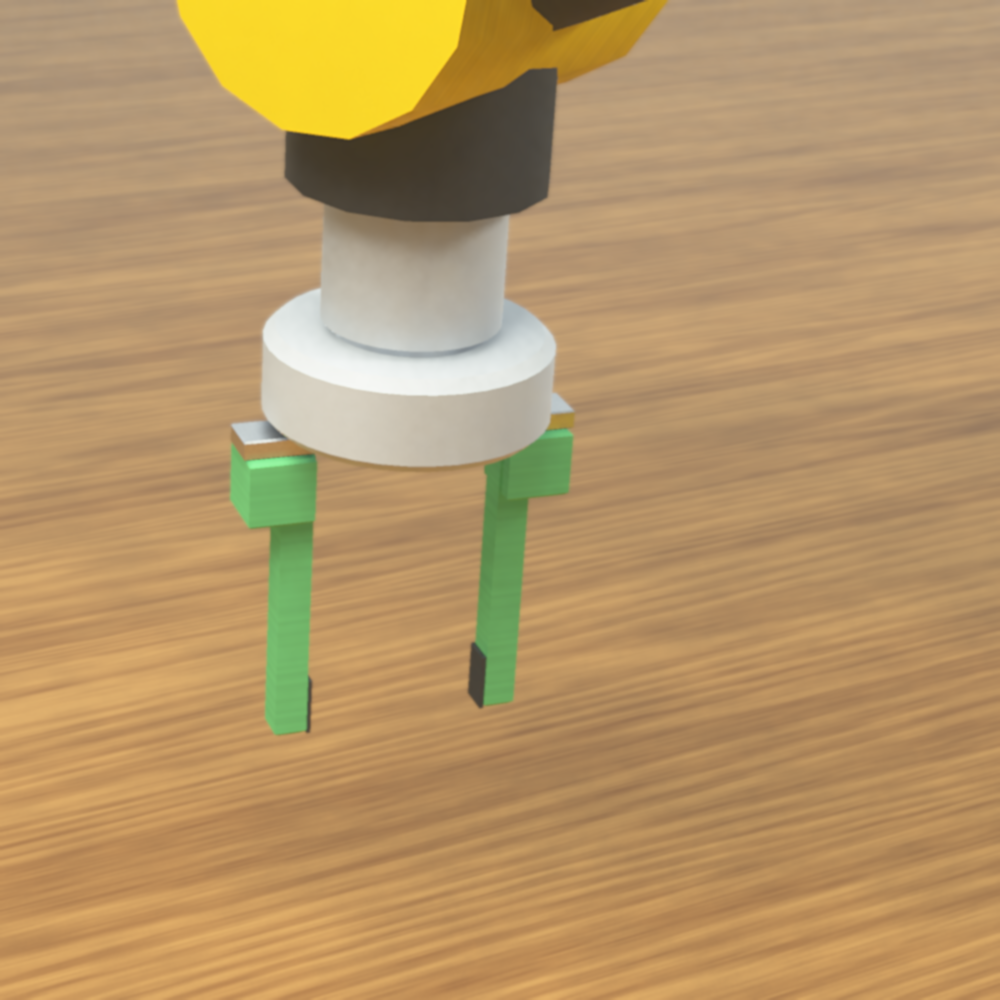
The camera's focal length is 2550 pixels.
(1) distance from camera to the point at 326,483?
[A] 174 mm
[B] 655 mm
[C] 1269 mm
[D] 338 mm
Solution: C
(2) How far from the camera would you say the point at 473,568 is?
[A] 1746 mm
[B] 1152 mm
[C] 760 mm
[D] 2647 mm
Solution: B
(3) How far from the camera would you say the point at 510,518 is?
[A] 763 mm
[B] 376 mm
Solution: A
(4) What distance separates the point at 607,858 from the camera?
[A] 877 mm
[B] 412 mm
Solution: A
